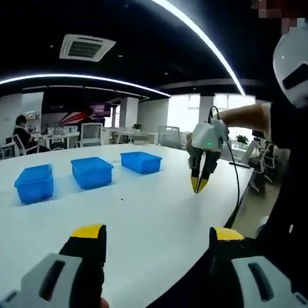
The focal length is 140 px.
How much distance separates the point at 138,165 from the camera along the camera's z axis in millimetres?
524

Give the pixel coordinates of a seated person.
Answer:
(21, 131)

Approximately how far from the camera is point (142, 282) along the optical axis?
0.111 m

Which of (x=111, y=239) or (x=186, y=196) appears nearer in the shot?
(x=111, y=239)

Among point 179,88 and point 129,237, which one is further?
point 179,88

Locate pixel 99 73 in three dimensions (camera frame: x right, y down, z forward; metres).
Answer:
(-1.496, -2.307, 3.076)

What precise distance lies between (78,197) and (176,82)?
4571 mm

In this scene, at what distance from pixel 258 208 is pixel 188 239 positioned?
2.211 m

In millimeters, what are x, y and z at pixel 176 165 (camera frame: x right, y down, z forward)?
(113, 57, 682)

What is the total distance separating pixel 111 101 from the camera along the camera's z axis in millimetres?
5073

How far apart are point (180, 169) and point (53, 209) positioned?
530 millimetres

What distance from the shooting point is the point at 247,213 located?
1479 mm

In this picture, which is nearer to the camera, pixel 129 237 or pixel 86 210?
pixel 129 237

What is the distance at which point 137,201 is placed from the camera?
316mm

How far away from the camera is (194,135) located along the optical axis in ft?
0.982

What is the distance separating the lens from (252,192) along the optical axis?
2.088 metres

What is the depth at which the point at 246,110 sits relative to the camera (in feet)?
1.015

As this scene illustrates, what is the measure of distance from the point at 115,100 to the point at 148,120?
5.320 ft
